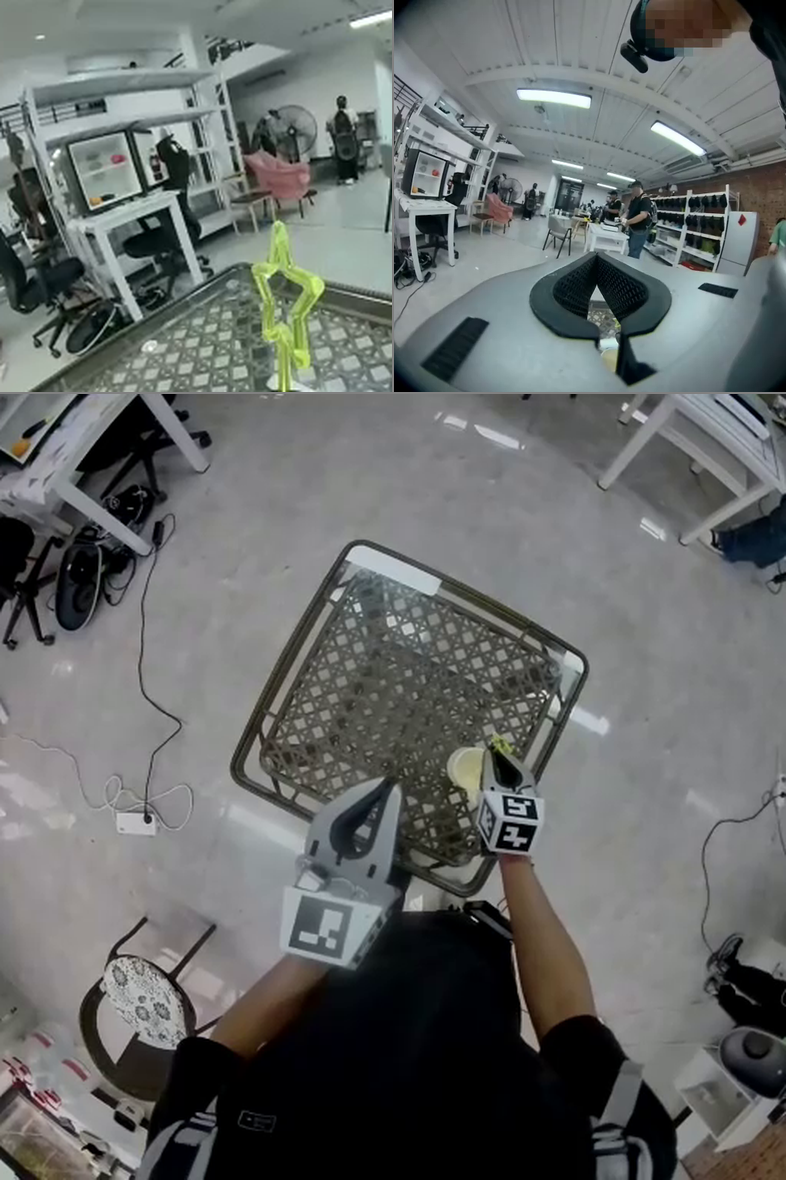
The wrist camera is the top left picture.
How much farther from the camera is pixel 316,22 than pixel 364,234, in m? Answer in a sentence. The depth of pixel 316,22 exceeds that of pixel 364,234 by 1.87 m.
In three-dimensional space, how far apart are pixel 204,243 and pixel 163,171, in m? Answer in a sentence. Measured point to point, pixel 204,243 and pixel 163,171 are 1.07 m apart.
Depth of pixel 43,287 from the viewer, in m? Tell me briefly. The scene depth at pixel 43,287 is 1.69 m.
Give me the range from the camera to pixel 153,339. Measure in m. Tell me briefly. Looking through the camera, pixel 153,339 is about 0.46 m away.
